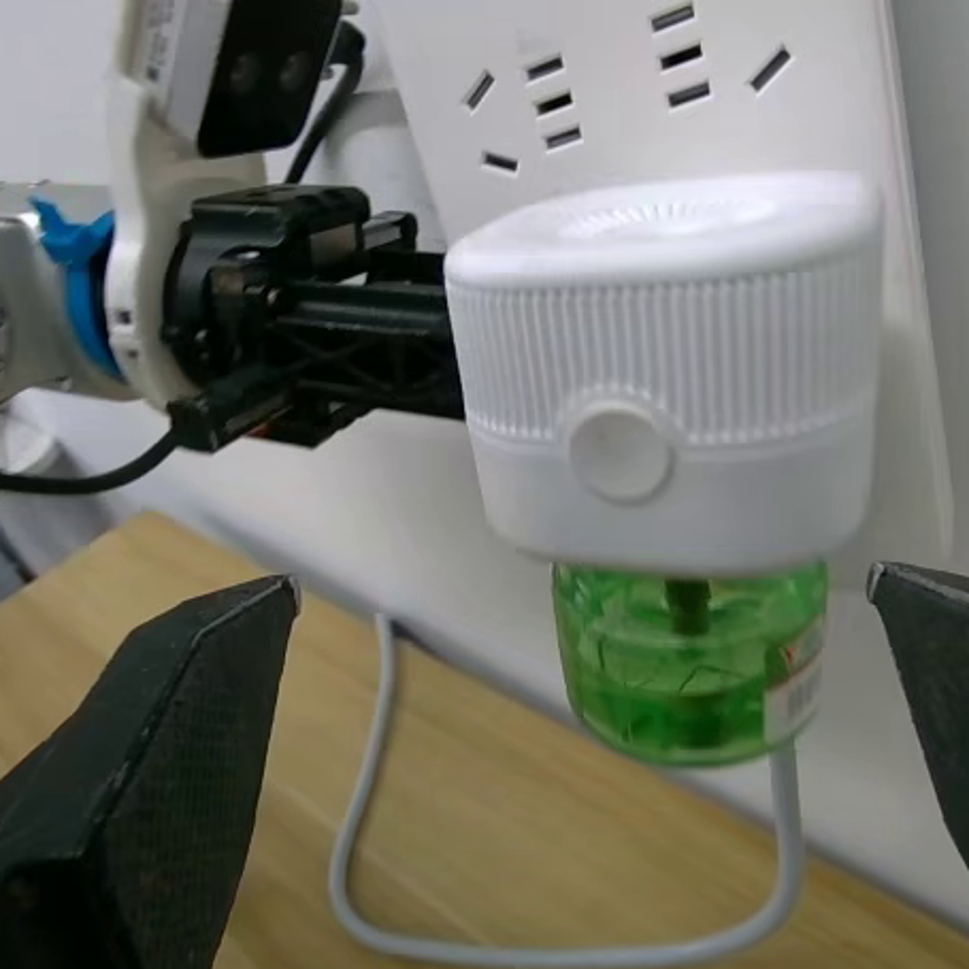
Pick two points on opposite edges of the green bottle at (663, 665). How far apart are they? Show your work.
Physical size: about 4.5 cm
Endpoints: (564, 667), (819, 663)
Size in the image = sqrt((819 - 564)^2 + (667 - 663)^2) = 255 px
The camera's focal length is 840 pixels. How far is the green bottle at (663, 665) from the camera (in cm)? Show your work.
Distance = focal length * physical size / size in the image = 840 * 4.5 / 255 = 14.8 cm
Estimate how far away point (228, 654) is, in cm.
8.1
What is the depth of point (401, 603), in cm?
47.5
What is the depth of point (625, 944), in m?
0.317
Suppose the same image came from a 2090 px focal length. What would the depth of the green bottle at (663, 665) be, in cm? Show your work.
Distance = focal length * physical size / size in the image = 2090 * 4.5 / 255 = 36.9 cm
